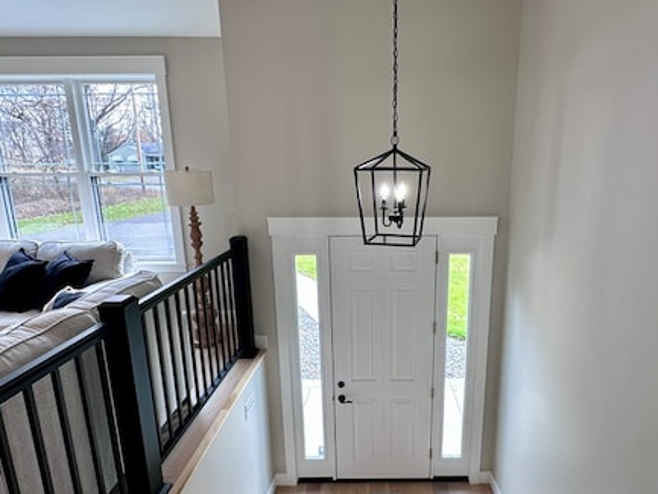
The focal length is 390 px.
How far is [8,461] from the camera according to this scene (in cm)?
112

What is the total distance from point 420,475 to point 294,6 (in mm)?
3557

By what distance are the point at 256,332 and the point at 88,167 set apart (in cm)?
285

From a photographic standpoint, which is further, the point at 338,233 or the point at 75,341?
the point at 338,233

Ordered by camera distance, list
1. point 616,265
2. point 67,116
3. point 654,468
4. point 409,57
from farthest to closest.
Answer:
point 67,116, point 409,57, point 616,265, point 654,468

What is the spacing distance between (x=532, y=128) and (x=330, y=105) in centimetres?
128

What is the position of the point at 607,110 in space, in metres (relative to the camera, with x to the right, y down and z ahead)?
(1.11, -0.54, 1.41)

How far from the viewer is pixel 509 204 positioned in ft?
8.37

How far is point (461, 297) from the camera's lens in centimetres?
277

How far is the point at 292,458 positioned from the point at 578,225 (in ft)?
8.93

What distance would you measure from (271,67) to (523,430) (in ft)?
9.35

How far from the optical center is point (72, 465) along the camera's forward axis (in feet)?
4.38

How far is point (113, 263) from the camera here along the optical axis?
13.2 feet

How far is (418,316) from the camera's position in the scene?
2821mm

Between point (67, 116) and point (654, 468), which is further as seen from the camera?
point (67, 116)

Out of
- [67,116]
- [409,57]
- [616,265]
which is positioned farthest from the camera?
[67,116]

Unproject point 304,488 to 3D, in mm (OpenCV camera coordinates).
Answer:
(-164, 1942, 3105)

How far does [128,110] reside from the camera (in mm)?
4263

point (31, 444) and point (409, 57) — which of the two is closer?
point (31, 444)

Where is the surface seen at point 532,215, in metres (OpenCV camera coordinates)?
(1.24, -0.19, 2.18)

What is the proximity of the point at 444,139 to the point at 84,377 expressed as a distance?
228 centimetres

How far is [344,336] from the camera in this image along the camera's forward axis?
2.90 meters

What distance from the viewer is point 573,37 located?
5.50 ft
